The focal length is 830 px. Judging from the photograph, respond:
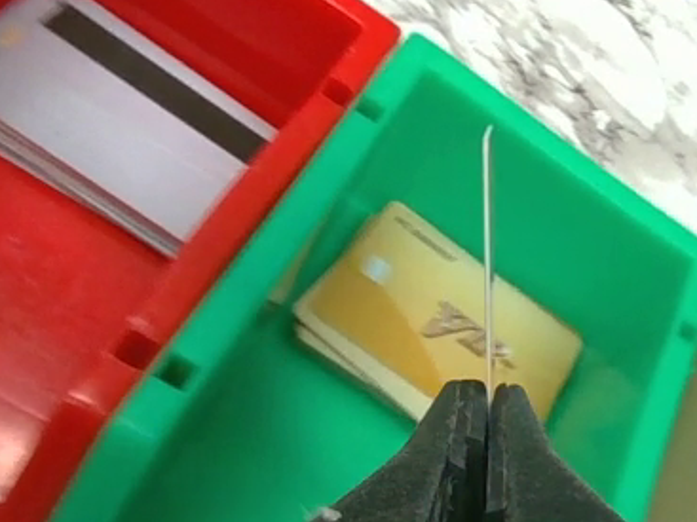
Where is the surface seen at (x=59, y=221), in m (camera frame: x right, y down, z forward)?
(-0.085, -0.012, 0.273)

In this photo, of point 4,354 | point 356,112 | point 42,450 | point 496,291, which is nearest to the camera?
point 42,450

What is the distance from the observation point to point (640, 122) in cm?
37.3

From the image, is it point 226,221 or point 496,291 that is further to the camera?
point 496,291

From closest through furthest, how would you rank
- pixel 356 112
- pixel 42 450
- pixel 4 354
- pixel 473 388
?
pixel 473 388, pixel 42 450, pixel 356 112, pixel 4 354

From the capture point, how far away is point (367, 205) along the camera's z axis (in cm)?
29.0

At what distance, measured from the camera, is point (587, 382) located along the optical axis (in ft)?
0.876

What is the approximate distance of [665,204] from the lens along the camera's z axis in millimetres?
356

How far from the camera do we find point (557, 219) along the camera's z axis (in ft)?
0.843

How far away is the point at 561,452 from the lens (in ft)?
0.831

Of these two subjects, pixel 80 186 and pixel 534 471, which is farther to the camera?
pixel 80 186

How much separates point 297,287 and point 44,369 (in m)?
0.074

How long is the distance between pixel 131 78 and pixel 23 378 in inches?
3.89

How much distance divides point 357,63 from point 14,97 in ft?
0.346

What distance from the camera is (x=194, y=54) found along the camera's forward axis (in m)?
0.285

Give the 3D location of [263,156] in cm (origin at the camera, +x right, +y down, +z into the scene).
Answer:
(-2.0, -2.6, 21.6)

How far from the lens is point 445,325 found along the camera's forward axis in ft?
0.909

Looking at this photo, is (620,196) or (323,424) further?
(323,424)

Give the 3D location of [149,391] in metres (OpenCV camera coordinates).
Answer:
(-0.040, 0.027, 0.180)

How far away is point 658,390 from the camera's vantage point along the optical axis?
0.217 meters

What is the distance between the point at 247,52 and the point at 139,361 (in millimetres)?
121

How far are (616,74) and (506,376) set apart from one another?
0.599 feet

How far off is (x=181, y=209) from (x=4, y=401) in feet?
0.239
